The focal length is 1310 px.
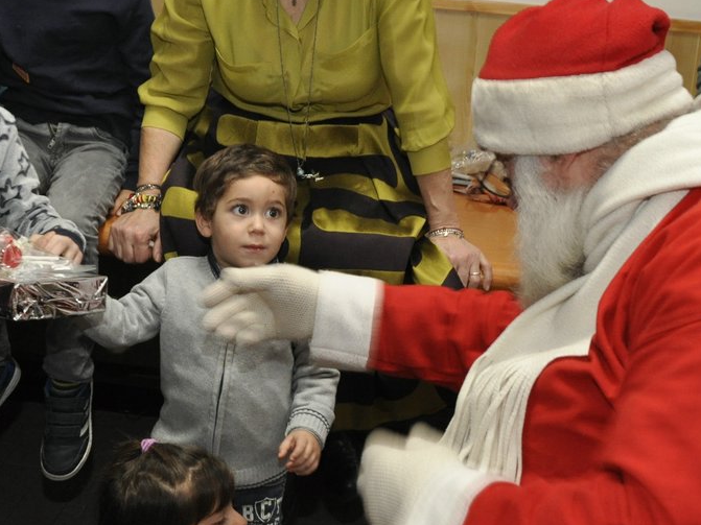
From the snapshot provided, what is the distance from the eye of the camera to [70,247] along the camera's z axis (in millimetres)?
2888

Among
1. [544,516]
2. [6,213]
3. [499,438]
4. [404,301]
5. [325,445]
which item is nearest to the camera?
[544,516]

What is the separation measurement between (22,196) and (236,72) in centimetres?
68

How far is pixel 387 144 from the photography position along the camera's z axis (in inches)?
136

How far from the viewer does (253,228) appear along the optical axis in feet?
9.48

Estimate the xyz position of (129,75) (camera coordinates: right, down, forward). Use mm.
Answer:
(-605, -510, 3566)

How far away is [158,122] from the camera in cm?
341

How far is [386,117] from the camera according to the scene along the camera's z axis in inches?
139

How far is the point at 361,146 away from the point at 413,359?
130 cm

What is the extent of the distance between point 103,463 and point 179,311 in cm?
122

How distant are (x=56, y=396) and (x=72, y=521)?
538 mm

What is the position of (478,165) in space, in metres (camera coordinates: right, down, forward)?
(0.40, -0.30, 4.09)

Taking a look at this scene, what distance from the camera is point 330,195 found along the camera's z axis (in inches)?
131

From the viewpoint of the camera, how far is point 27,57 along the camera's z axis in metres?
3.45

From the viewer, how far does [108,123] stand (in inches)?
139

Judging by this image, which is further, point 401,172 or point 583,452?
point 401,172

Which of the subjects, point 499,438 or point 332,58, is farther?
point 332,58

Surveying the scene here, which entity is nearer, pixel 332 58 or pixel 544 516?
pixel 544 516

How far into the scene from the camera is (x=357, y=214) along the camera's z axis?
3290 millimetres

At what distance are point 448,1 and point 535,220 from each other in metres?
2.38

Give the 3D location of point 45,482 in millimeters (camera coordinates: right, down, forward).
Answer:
(-896, 647, 3811)

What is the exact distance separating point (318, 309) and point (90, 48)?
162cm

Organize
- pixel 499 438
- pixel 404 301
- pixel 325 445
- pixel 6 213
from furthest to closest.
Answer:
pixel 325 445, pixel 6 213, pixel 404 301, pixel 499 438
